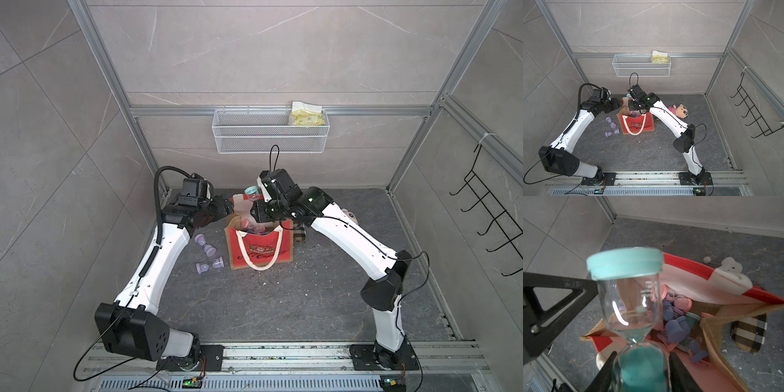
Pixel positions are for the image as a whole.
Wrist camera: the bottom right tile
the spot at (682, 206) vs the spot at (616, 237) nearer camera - the spot at (682, 206)
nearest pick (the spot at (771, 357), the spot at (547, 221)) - the spot at (771, 357)
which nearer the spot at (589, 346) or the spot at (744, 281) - the spot at (744, 281)
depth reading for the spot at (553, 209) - 383 millimeters
